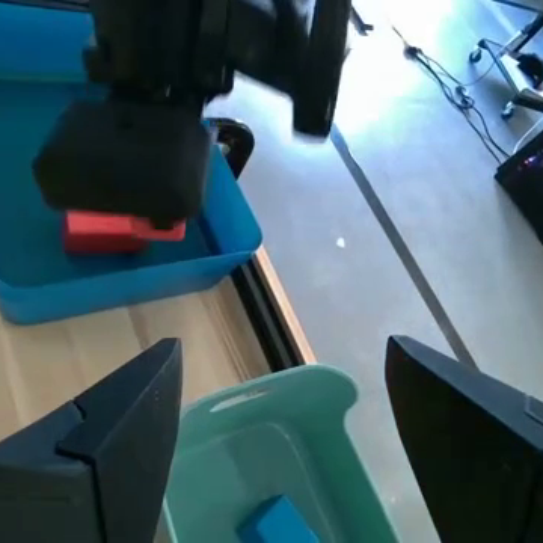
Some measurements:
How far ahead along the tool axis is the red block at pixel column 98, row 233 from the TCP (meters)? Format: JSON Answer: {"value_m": 0.245}
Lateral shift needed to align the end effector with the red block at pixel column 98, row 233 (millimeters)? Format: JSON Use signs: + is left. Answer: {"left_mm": 116}
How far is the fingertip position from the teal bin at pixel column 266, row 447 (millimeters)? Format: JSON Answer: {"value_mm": 269}
